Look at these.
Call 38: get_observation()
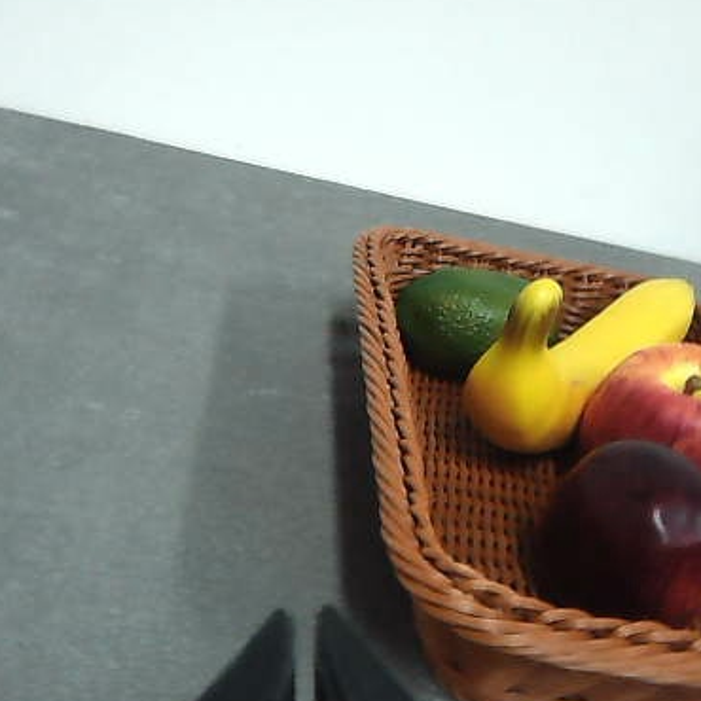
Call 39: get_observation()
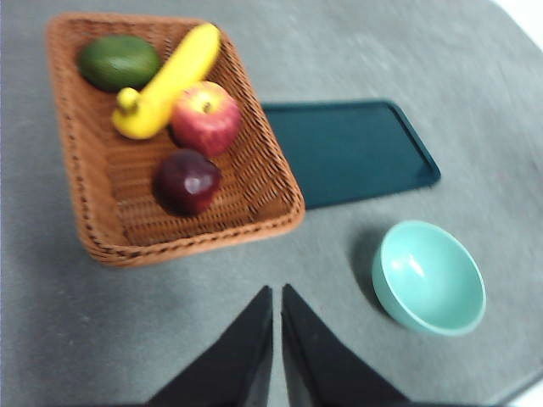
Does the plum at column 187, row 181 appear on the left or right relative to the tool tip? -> left
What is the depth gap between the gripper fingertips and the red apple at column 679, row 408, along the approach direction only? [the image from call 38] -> 204 millimetres
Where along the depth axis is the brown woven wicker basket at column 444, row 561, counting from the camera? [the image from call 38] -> 230 millimetres
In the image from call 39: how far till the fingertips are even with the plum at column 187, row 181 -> 217 millimetres
